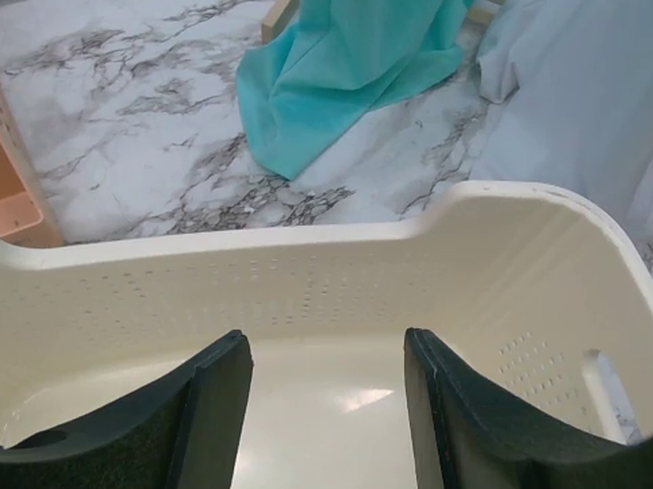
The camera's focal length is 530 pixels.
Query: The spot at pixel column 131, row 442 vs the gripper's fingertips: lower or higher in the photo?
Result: lower
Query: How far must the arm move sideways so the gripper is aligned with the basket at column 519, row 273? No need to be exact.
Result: right 0.10 m
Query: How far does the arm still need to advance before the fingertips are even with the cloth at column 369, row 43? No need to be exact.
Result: ~0.34 m
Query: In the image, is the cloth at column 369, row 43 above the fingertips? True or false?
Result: true
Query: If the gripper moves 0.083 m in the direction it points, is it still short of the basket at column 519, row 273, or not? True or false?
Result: true
